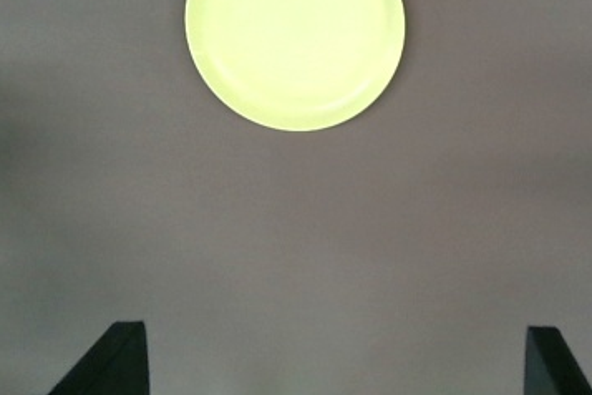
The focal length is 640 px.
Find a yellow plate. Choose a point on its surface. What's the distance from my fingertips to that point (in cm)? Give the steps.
Where the fingertips would meet: pixel (343, 342), depth ≈ 16.4 cm
Yellow plate: pixel (294, 7), depth ≈ 54.8 cm
Ahead = object depth - fingertip depth = 54.8 - 16.4 = 38.4 cm
Right of the fingertips ≈ -6.7 cm
Down from the fingertips ≈ -14.6 cm
Straight-line distance = √(ahead² + right² + down²) = √(38.4² + (-6.7)² + (-14.6)²) = 41.6 cm
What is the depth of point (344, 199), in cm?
60.4
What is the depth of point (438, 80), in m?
0.57
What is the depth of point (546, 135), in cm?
58.6
